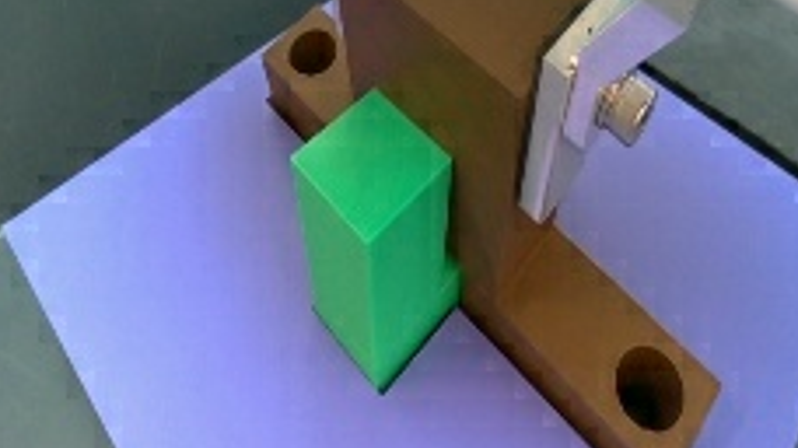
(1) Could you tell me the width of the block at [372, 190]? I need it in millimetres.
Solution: 39mm
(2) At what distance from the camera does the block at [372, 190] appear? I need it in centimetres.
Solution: 13.5cm
